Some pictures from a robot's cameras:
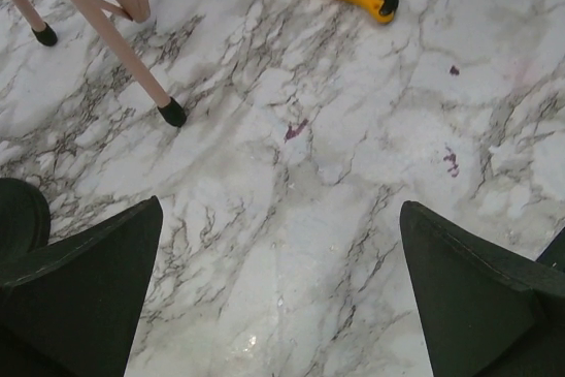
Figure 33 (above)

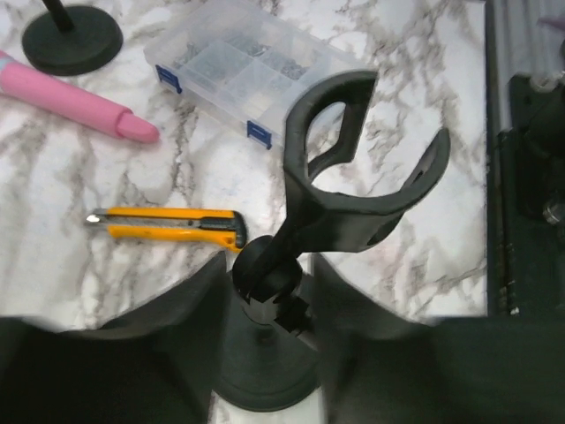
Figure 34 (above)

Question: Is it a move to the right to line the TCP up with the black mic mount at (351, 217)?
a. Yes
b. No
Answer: a.

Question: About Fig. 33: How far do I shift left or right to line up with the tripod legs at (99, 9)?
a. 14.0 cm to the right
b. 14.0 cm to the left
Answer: b.

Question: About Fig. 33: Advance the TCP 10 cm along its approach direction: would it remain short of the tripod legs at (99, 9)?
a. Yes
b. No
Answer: a.

